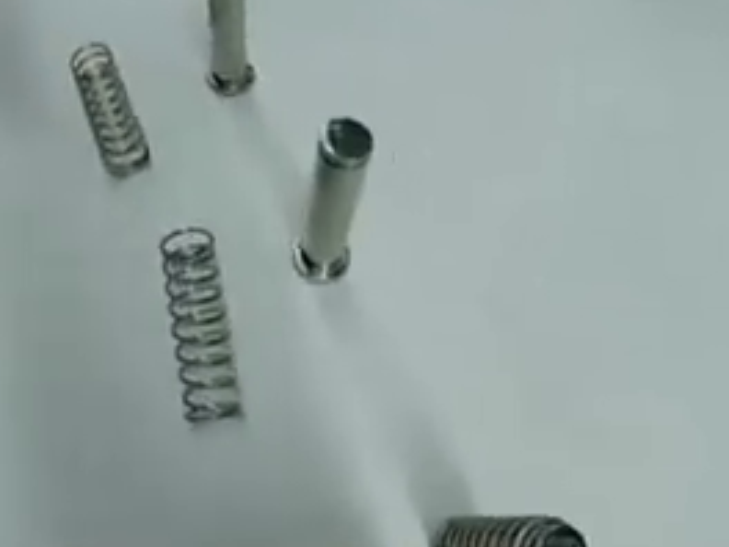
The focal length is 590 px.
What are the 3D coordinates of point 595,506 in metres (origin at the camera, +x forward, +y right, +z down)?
(0.155, 0.071, 0.066)

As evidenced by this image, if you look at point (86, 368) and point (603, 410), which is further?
point (603, 410)

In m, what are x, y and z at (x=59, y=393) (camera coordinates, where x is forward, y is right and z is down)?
(0.142, -0.083, 0.032)

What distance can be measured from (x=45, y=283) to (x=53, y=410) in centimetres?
3.9

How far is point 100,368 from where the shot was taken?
147 mm

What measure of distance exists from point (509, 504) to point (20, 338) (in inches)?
5.80

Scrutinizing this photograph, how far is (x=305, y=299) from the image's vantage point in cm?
16.6

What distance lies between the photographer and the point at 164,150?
18.0cm

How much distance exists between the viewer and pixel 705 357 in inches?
7.23

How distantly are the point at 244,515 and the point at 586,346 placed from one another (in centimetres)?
11.5

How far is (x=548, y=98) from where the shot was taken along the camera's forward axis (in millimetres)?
219

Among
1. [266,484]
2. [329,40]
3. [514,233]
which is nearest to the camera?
[266,484]

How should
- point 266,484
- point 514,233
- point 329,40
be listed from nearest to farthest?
point 266,484 < point 514,233 < point 329,40

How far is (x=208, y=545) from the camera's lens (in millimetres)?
133

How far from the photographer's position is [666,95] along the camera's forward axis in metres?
0.24

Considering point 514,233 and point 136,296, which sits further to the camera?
point 514,233

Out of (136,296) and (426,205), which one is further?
(426,205)

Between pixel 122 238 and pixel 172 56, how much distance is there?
78 millimetres

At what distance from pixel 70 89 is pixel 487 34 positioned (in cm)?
16.7

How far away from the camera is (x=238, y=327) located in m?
0.16

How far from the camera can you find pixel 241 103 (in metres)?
0.19

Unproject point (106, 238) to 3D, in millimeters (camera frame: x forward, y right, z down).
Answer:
(163, -77, -11)

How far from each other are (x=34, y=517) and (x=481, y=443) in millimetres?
124
